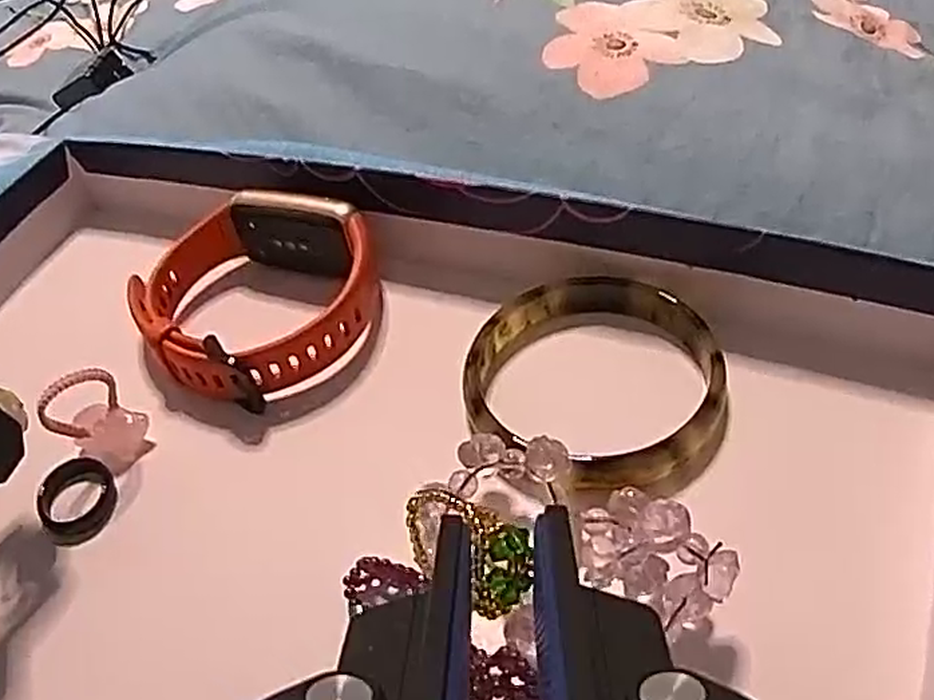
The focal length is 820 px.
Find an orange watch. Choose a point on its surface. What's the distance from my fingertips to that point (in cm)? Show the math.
Where the fingertips would meet: at (502, 565), depth ≈ 12.9 cm
Orange watch: at (308, 236), depth ≈ 22.4 cm
Forward = object depth − fingertip depth = 22.4 − 12.9 = 9.5 cm
Right of the fingertips ≈ -5.3 cm
Down from the fingertips ≈ -6.5 cm
Total distance = √(forward² + right² + down²) = √(9.5² + (-5.3)² + (-6.5)²) = 12.7 cm
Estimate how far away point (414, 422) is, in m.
0.20
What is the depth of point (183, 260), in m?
0.23
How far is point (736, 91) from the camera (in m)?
0.40
